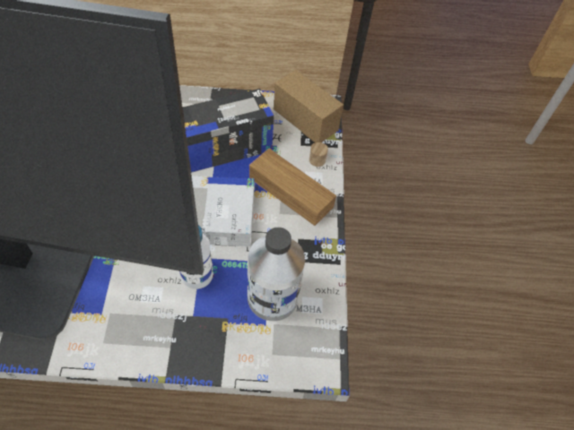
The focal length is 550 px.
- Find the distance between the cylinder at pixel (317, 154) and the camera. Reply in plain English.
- The cylinder at pixel (317, 154) lies at roughly 0.863 m from the camera.
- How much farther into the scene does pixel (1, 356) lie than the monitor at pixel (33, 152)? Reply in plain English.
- The extra depth of pixel (1, 356) over the monitor at pixel (33, 152) is 0.189 m.
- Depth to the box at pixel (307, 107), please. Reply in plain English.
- The scene depth at the box at pixel (307, 107) is 0.872 m.
